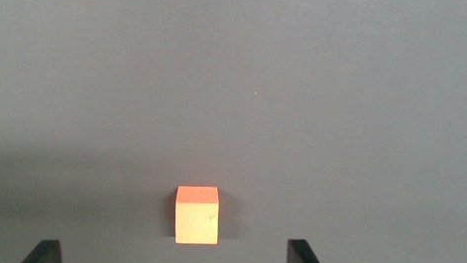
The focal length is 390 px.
Find the true width of the orange block near (196, 202). Reply in plain English. The breadth of the orange block near (196, 202) is about 5.8 cm.
Measure longest side of the orange block near (196, 202). Reply in plain English. The length of the orange block near (196, 202) is about 8.2 cm.
Distance of the orange block near (196, 202) from the lens? Reply in plain English. The estimated depth of the orange block near (196, 202) from the camera is 54.0 cm.
